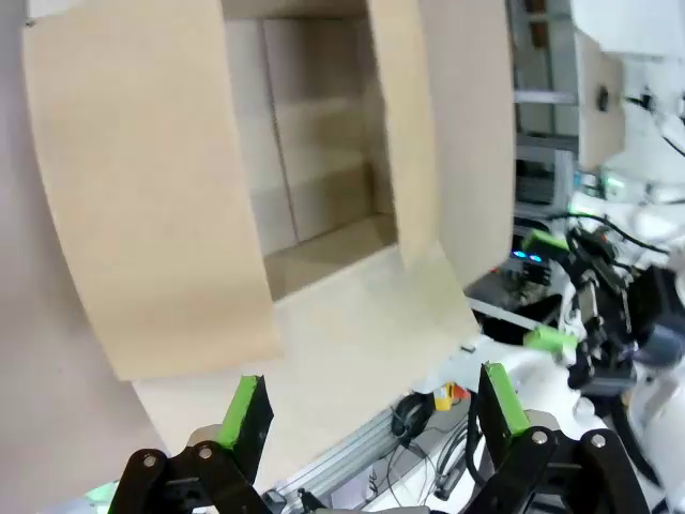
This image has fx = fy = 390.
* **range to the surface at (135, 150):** 0.20 m.
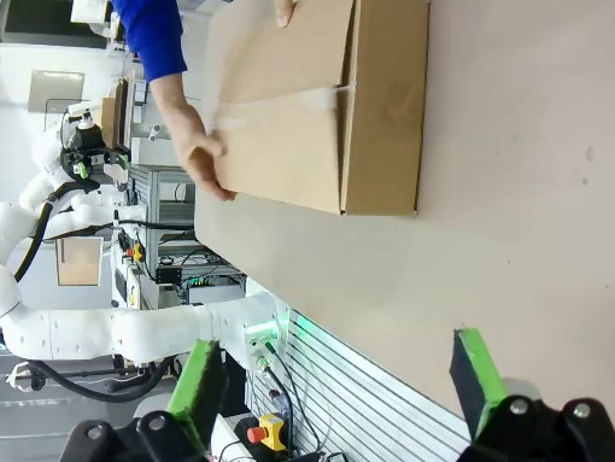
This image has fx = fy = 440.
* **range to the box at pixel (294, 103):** 0.47 m.
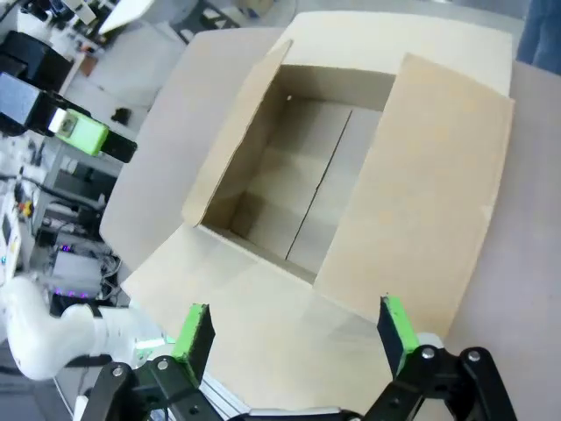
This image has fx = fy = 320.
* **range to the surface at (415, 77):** 0.26 m.
